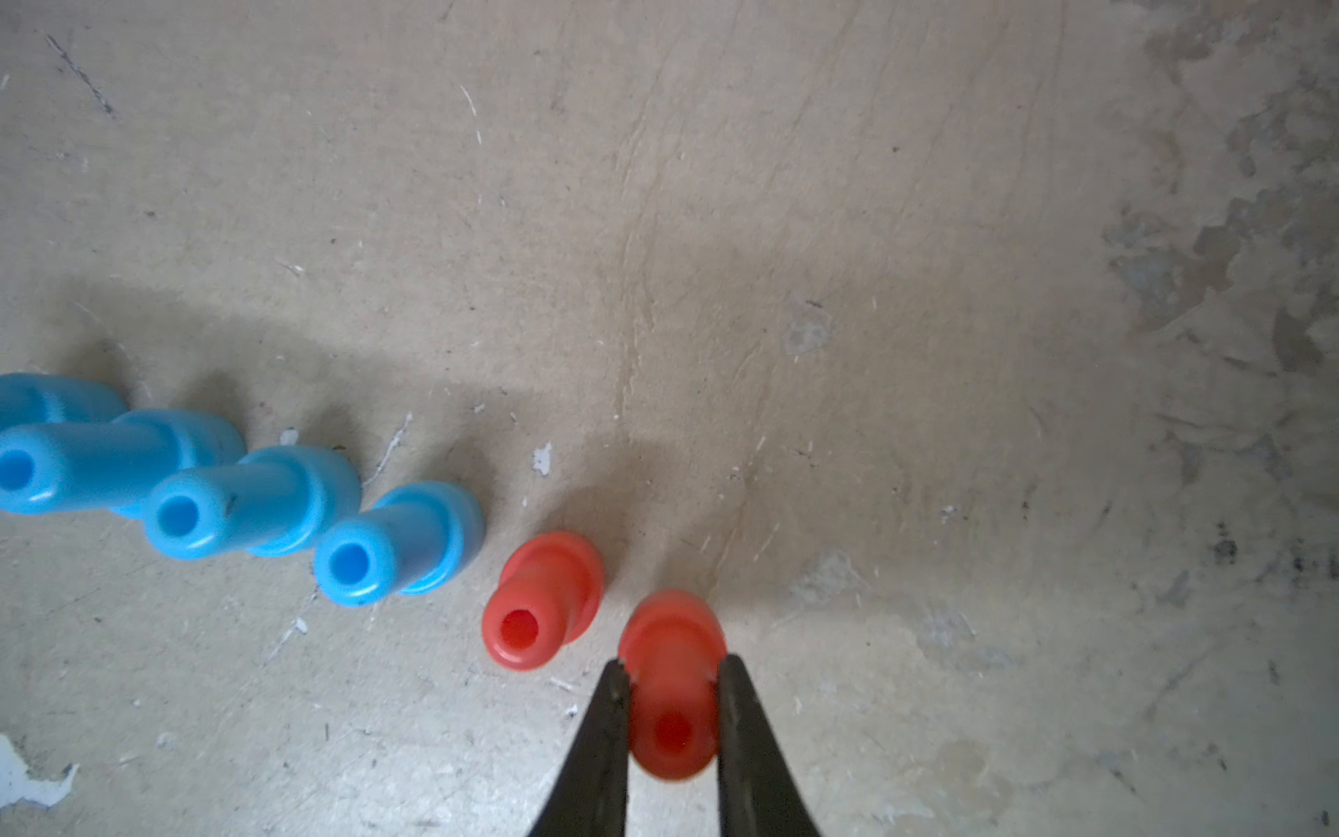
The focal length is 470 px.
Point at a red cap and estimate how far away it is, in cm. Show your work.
Location: (541, 608)
Opposite edges: (514, 669), (575, 534)
Size in the image = sqrt((575 - 514)^2 + (669 - 534)^2) = 148 px
Physical size: about 3.3 cm
Depth = focal length * physical size / size in the image = 470 * 3.3 / 148 = 10.5 cm
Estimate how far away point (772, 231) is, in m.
0.143
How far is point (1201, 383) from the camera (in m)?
0.145
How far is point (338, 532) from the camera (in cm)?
9.6
